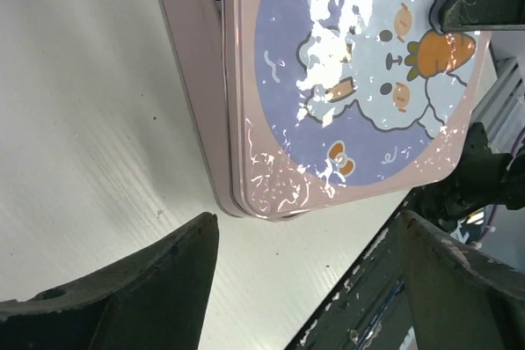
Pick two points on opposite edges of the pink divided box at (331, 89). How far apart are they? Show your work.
True size ≈ 20.1 cm
Edges: (186, 89), (475, 89)
Apparent size = 475 − 186 = 289 px
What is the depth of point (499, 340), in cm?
6.9
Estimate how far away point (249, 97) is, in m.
0.194
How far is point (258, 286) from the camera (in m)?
0.289
